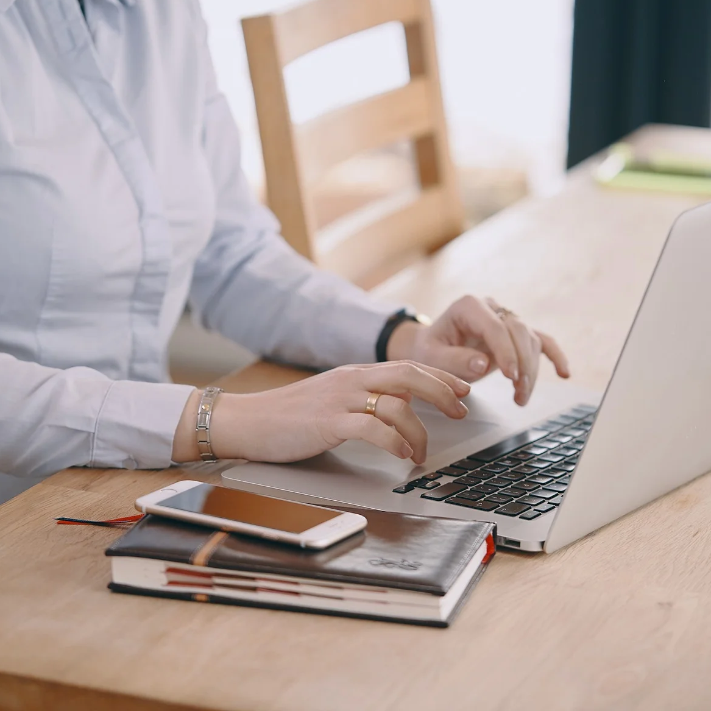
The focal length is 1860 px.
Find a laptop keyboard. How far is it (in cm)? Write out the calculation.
Pixel: (513, 470)
Edges: (398, 494), (593, 423)
Apparent size = √((593 − 398)² + (494 − 423)²) = 208 px
Actual size ≈ 12.8 cm
Depth = focal length × actual size / apparent size = 1860 × 12.8 / 208 = 114.5 cm
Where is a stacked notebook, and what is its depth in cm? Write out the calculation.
Pixel: (304, 576)
Edges: (111, 562), (482, 568)
Apparent size = √((482 − 111)² + (568 − 562)²) = 371 px
Actual size ≈ 19.8 cm
Depth = focal length × actual size / apparent size = 1860 × 19.8 / 371 = 99.3 cm
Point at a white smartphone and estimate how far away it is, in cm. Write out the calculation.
Pixel: (252, 513)
Edges: (140, 497), (360, 530)
Apparent size = √((360 − 140)² + (530 − 497)²) = 222 px
Actual size ≈ 12.2 cm
Depth = focal length × actual size / apparent size = 1860 × 12.2 / 222 = 102.2 cm
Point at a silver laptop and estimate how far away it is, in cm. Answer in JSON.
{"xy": [655, 390], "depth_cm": 105.0}
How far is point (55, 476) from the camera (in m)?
1.17
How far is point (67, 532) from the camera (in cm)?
108.0
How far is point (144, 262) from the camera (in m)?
1.32
